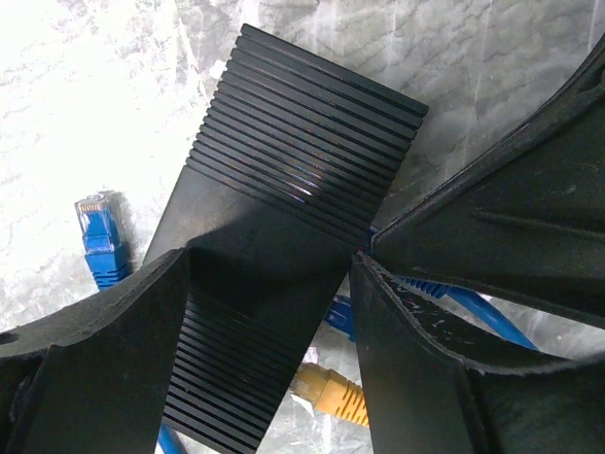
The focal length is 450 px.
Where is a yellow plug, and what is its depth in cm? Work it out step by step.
Position in the image: (333, 394)
Endpoints: (325, 412), (343, 376)
Size in the image = √((343 - 325)² + (412 - 376)²) = 40 px
Actual size ≈ 1.4 cm
Depth = focal length · actual size / size in the image = 450 · 1.4 / 40 = 15.8 cm
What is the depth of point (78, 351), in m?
0.07
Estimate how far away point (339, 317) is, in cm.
16.7
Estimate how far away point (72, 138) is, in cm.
17.7
